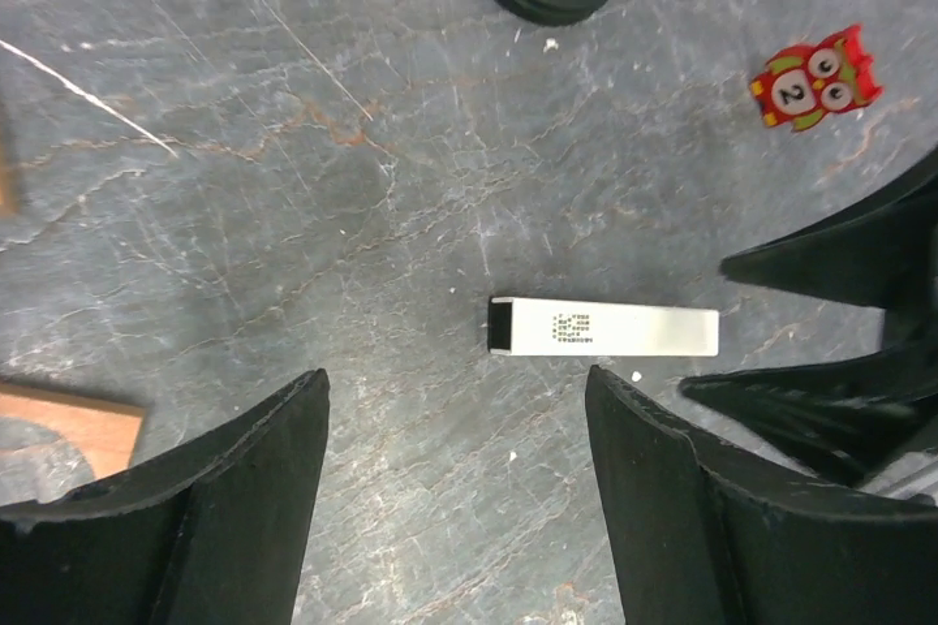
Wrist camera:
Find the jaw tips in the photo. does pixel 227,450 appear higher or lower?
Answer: Lower
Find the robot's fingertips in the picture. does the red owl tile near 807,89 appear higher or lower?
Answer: Higher
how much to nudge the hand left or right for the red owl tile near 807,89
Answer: 231 mm right
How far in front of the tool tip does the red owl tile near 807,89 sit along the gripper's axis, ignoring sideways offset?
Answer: Approximately 271 mm
